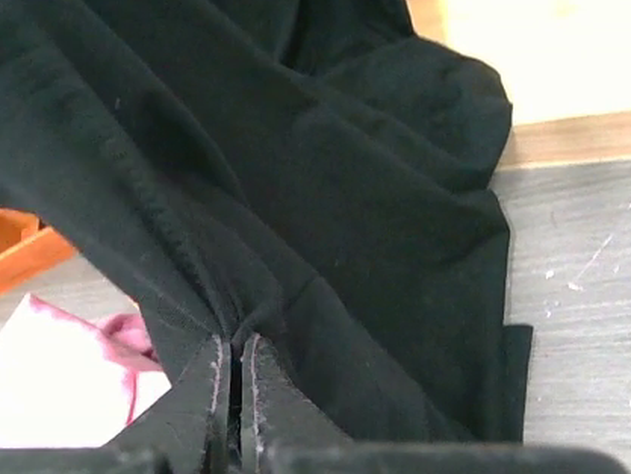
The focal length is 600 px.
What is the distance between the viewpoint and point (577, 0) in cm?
52.9

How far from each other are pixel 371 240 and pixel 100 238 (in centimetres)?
23.4

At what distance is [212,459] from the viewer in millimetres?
74

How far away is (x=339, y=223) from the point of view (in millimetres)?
349

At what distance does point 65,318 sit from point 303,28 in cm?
28.6

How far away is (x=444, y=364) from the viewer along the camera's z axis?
37.7 centimetres

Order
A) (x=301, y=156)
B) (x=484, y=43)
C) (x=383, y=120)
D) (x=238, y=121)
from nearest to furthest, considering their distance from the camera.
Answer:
(x=238, y=121) → (x=301, y=156) → (x=383, y=120) → (x=484, y=43)

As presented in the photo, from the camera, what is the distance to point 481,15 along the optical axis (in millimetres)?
571

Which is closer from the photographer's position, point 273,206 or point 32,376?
point 273,206

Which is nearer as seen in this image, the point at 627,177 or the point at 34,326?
the point at 34,326

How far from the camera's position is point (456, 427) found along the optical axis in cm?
34.8

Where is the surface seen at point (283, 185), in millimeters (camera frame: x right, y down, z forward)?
(-17, -27, 318)

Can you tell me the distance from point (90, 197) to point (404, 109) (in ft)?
1.076

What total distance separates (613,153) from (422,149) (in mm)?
135

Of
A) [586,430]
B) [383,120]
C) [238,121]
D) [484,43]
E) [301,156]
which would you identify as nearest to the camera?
[238,121]

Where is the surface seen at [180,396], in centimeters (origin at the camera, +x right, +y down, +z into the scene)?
(-2.3, 2.7, 9.8)

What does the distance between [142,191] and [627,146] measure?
37.8 centimetres

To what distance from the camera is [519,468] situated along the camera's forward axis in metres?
0.034

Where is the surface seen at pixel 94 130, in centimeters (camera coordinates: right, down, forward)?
(-6.1, -2.9, 16.0)

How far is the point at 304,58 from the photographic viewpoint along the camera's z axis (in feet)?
1.597

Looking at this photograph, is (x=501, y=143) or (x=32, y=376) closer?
(x=32, y=376)

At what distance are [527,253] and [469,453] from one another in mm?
420

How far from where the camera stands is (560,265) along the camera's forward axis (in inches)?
16.39
